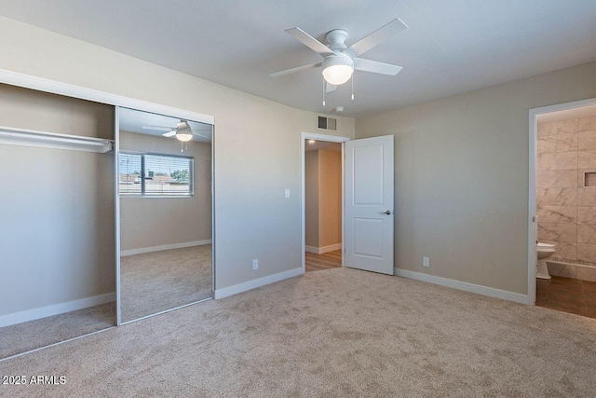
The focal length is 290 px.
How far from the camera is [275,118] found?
4.09 m

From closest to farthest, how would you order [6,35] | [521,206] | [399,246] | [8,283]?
[6,35] → [8,283] → [521,206] → [399,246]

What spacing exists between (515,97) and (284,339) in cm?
363

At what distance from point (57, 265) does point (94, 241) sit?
0.38 metres

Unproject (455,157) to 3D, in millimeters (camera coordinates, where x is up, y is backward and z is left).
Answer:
(543, -3824, -2091)

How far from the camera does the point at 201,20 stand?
2176 mm

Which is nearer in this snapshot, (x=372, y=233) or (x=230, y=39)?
(x=230, y=39)

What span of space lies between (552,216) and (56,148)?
674 cm

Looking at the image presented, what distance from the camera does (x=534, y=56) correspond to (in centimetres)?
273

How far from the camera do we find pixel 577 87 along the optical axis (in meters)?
2.96

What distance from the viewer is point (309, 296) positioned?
346 centimetres

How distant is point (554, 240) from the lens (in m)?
4.55

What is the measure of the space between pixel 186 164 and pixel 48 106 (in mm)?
1367

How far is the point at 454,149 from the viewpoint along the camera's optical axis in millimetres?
3830

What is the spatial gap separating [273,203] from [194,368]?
7.73 ft

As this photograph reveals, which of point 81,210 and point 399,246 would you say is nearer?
point 81,210

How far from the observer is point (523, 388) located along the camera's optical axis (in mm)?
1832

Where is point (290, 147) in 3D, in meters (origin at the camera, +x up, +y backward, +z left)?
(0.76, -4.30, 0.12)

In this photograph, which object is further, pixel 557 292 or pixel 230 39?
pixel 557 292

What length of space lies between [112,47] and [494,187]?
430 centimetres

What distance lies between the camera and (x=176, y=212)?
3277mm

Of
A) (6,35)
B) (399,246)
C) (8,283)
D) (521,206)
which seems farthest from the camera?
(399,246)

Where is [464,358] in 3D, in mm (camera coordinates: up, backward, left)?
(-1189, -2156, -1241)
